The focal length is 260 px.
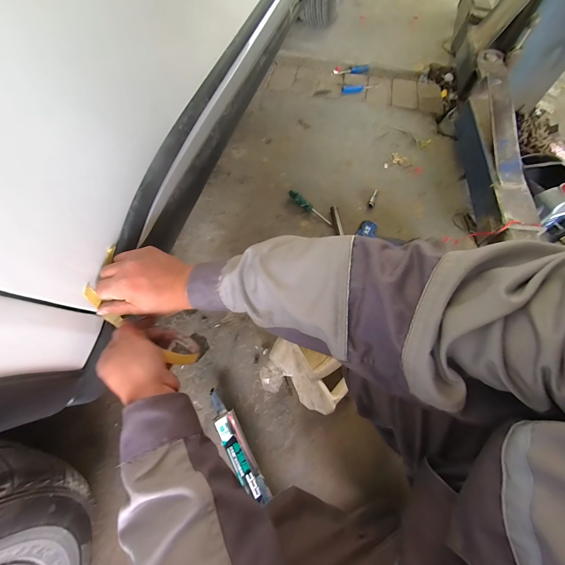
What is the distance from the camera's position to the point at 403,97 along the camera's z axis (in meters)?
1.130

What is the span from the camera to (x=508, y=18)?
2.920 feet

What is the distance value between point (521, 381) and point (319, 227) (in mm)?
704

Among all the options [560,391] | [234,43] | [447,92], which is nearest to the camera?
[560,391]

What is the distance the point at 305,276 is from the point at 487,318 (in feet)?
0.501

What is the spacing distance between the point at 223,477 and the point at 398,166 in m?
1.062

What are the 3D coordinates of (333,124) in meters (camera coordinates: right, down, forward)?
(0.217, -0.667, 1.093)

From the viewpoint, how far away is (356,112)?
1132mm

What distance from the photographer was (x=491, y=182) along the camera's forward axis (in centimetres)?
74.4

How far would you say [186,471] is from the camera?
0.250 metres

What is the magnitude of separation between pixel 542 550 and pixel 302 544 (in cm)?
25.4

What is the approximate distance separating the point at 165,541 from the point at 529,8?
5.026 feet

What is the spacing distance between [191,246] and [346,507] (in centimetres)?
74.3

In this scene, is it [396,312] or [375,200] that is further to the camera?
[375,200]

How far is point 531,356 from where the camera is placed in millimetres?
162

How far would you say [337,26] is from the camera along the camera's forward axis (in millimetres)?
1447

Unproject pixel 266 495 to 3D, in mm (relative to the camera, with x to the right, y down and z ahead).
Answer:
(-32, 419, 510)

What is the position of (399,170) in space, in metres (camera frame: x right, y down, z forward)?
(0.432, -0.415, 0.959)

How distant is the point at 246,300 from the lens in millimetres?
307

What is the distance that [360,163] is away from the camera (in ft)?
3.185

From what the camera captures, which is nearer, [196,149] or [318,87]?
[196,149]

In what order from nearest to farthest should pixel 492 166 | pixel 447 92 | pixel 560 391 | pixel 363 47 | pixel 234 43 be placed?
pixel 560 391 < pixel 234 43 < pixel 492 166 < pixel 447 92 < pixel 363 47
